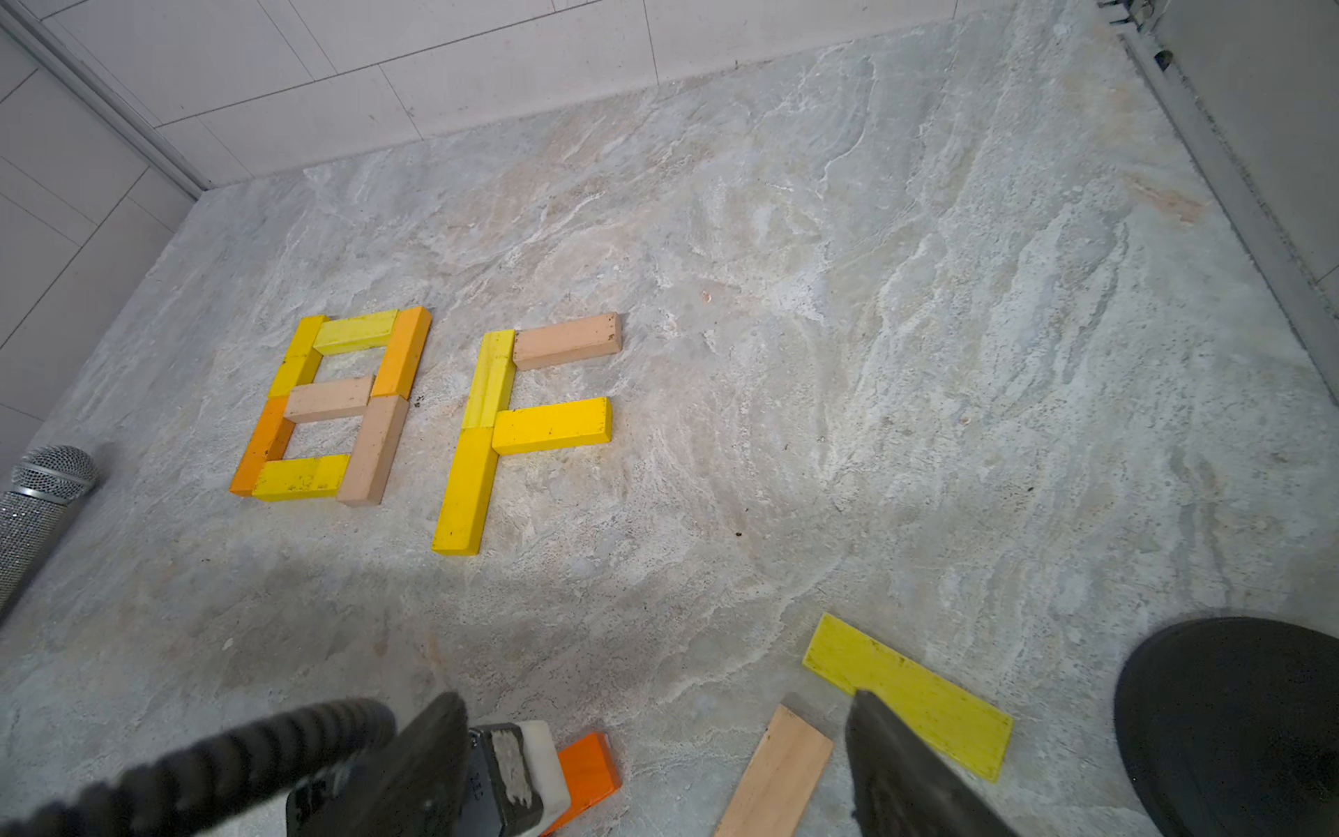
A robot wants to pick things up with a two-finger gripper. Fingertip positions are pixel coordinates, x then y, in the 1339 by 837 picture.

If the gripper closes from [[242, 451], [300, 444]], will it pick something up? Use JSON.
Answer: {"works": true}

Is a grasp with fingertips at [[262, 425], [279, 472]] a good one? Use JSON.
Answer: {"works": false, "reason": "finger_hits_object"}

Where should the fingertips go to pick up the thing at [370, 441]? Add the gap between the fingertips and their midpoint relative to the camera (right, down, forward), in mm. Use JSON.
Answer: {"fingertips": [[327, 432], [343, 376]], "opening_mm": 57, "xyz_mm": [-286, -35, 427]}

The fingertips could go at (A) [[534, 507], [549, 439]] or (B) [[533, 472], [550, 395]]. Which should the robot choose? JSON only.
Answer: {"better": "B", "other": "finger_hits_object"}

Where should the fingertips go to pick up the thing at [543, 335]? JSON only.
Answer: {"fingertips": [[531, 464], [543, 402]]}

